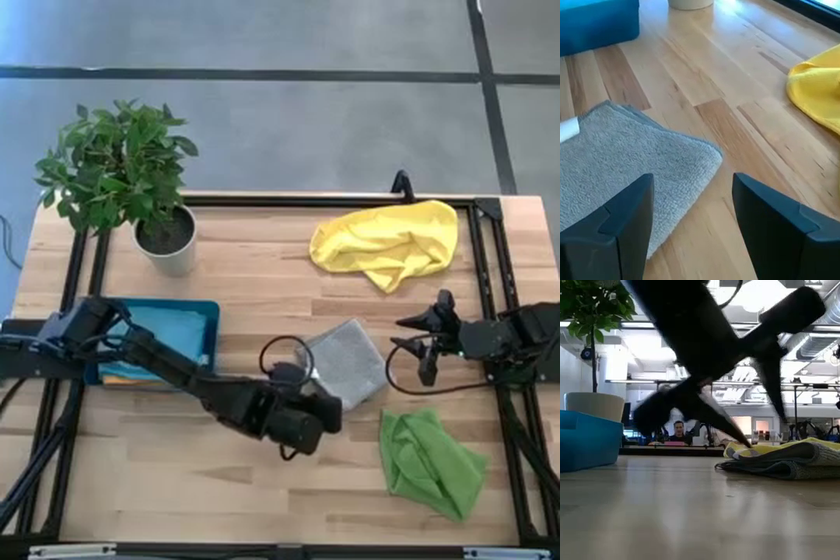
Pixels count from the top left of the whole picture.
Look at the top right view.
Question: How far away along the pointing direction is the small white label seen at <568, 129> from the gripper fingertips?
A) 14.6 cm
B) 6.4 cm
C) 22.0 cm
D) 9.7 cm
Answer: A

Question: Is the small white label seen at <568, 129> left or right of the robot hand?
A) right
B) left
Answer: B

